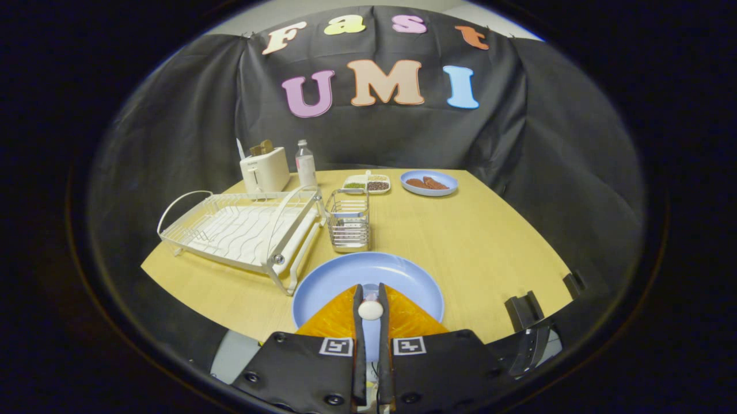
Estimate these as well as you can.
Q: is pixel (449, 119) nearer to camera compared to pixel (259, 171)
(yes/no)
A: No
Q: how far away is pixel (276, 114) from the camera in this shot
Give it in inches. Tell me briefly.
A: The camera is 29.9 in from pixel (276, 114).
Q: What is the depth value of pixel (308, 119)? Give it in inches. Tell me briefly.
A: It's roughly 30.8 in from the lens.
